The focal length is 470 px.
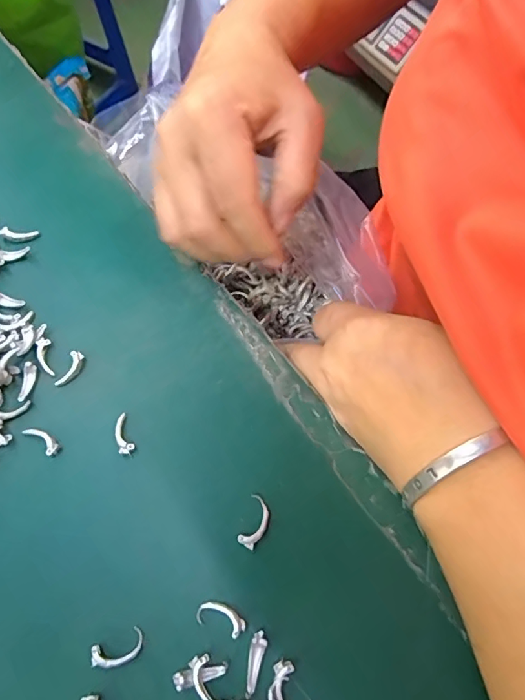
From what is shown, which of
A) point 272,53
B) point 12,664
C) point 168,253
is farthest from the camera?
point 168,253

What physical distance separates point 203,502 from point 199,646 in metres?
0.06

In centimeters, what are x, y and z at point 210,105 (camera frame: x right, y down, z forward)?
(-2.3, -10.4, 20.7)

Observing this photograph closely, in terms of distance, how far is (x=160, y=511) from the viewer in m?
0.21

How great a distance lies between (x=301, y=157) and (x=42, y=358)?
16.0 centimetres

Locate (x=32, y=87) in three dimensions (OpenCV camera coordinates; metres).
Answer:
(-0.154, -0.174, 0.318)

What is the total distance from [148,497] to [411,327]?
0.14m

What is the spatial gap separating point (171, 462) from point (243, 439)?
36mm

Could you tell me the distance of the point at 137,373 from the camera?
0.23 m

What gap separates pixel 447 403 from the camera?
0.18 m

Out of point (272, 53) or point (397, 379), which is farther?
point (272, 53)

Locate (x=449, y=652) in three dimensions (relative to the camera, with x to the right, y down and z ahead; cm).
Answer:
(7.9, 12.8, 19.3)

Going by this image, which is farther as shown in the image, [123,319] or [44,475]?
[123,319]

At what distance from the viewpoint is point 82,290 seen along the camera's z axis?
0.827 feet

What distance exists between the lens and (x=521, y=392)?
16.2cm

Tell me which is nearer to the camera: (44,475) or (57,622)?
(57,622)

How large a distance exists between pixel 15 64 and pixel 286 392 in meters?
0.30

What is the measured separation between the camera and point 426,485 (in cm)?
17.8

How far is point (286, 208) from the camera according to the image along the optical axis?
9.30 inches

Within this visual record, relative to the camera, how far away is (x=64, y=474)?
211mm

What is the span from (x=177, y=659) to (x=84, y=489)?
0.270 ft

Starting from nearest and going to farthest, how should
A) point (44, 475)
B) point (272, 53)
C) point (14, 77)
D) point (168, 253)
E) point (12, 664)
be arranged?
1. point (12, 664)
2. point (44, 475)
3. point (272, 53)
4. point (168, 253)
5. point (14, 77)

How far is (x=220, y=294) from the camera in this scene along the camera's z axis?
0.843ft
